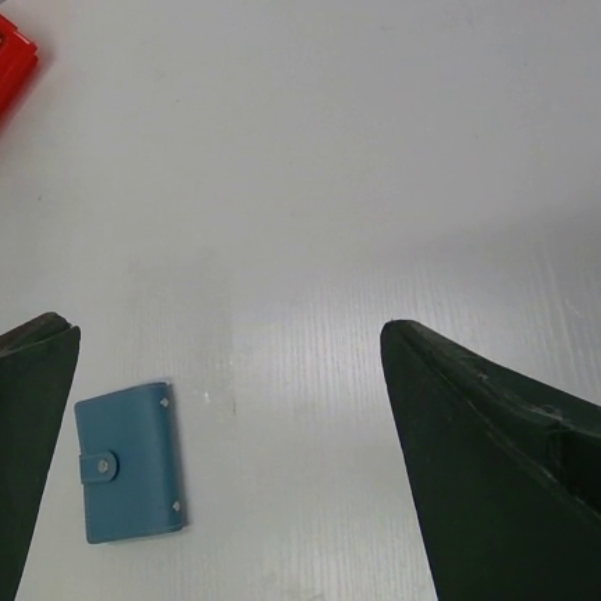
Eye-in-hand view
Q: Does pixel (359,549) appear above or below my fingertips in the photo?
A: below
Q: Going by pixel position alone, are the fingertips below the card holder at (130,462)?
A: no
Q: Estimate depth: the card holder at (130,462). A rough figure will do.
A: 16 inches
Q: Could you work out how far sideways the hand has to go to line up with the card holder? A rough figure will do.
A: left 3 inches
